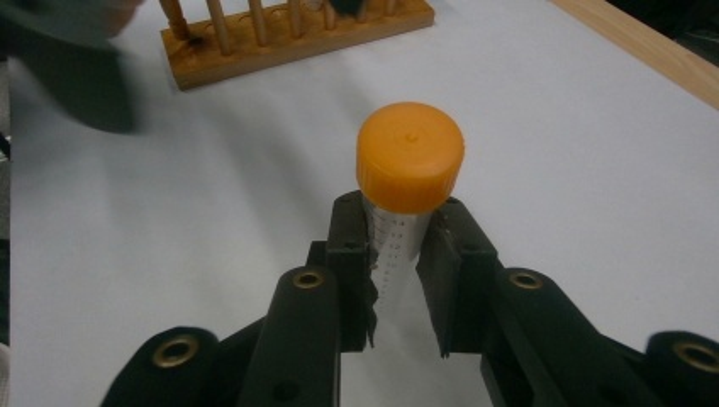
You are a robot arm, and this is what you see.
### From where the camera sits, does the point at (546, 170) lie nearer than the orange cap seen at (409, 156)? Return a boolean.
False

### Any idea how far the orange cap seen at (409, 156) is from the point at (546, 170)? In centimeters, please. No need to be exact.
About 24 cm

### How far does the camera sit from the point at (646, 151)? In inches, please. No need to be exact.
About 11 in

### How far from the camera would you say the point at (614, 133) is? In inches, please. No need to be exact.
About 11 in

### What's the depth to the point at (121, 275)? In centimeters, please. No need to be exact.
About 21 cm

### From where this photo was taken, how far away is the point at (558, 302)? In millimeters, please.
About 64 mm

